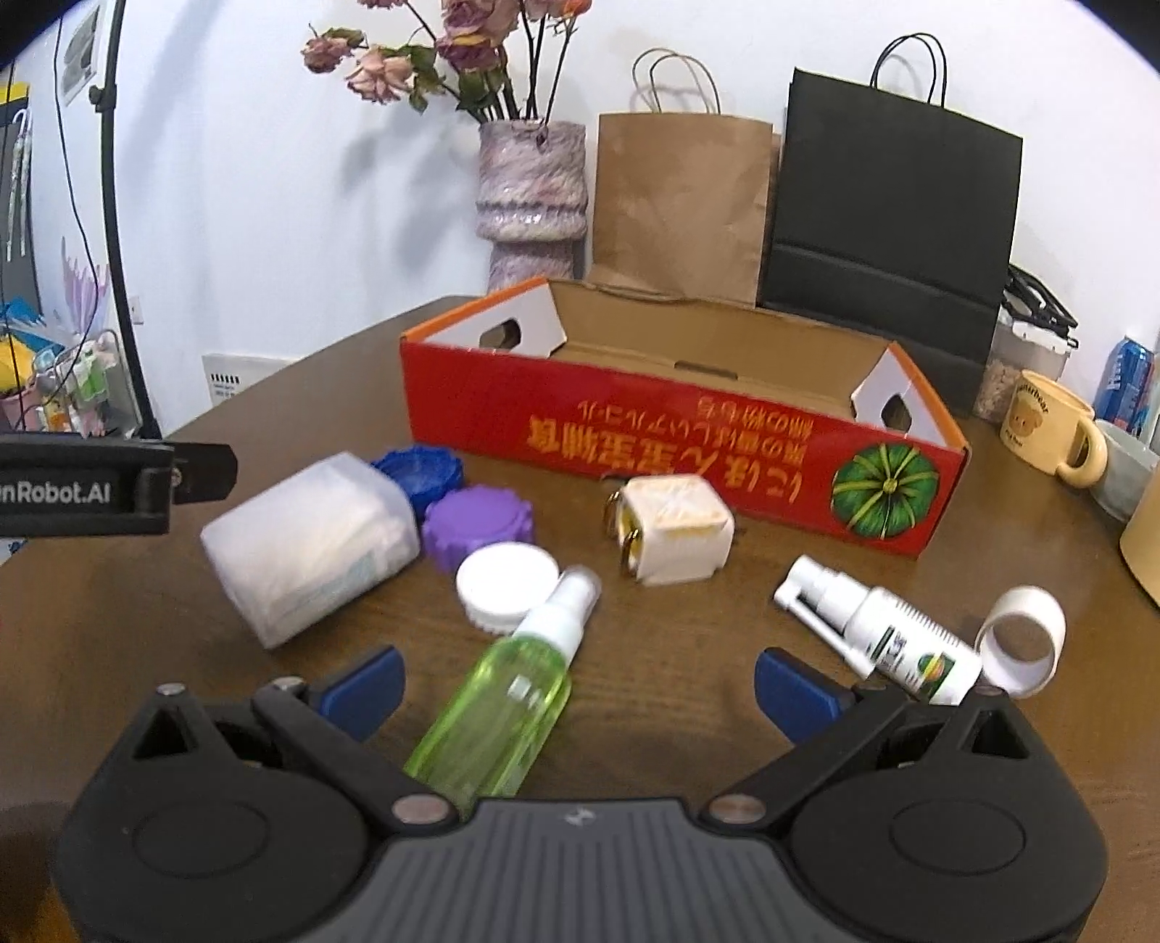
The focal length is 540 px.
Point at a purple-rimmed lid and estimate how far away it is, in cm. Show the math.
Location: (473, 519)
Opposite edges: (423, 543), (529, 503)
Size in the image = √((529 − 423)² + (543 − 503)²) = 113 px
Actual size ≈ 5.5 cm
Distance from the camera = focal length × actual size ÷ size in the image = 540 × 5.5 ÷ 113 = 26.3 cm
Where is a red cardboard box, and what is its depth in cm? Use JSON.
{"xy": [815, 427], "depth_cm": 24.8}
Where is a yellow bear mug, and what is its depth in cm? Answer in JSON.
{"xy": [1041, 437], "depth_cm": 37.9}
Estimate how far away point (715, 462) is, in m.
0.28
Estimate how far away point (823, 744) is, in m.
0.07
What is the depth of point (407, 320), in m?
0.60
